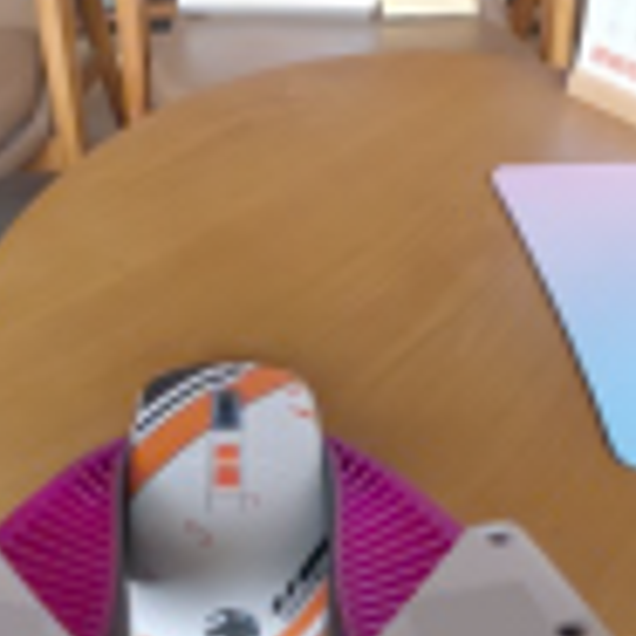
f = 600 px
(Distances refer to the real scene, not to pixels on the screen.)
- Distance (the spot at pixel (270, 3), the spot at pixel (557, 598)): 0.85 m.
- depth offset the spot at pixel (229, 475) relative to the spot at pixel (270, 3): -0.64 m.
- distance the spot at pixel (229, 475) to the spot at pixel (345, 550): 0.04 m.
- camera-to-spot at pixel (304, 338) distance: 0.26 m.
